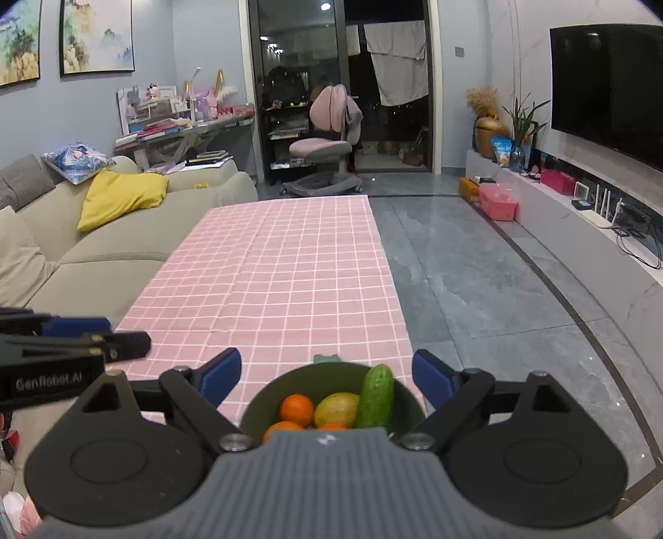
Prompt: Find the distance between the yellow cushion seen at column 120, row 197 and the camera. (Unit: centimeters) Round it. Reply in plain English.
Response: The distance between the lens and the yellow cushion seen at column 120, row 197 is 118 cm.

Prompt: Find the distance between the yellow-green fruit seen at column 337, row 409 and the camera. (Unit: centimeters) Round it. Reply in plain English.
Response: The distance between the lens and the yellow-green fruit seen at column 337, row 409 is 32 cm.

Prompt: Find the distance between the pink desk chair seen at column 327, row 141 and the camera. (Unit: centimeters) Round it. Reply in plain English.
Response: The distance between the lens and the pink desk chair seen at column 327, row 141 is 234 cm.

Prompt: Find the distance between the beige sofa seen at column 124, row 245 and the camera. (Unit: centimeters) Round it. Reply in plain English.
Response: The distance between the lens and the beige sofa seen at column 124, row 245 is 92 cm.

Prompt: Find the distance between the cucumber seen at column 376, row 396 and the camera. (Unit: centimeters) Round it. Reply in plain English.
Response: The distance between the lens and the cucumber seen at column 376, row 396 is 30 cm.

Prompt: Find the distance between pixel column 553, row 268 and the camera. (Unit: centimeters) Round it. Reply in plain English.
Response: The distance between the lens and pixel column 553, row 268 is 133 cm.

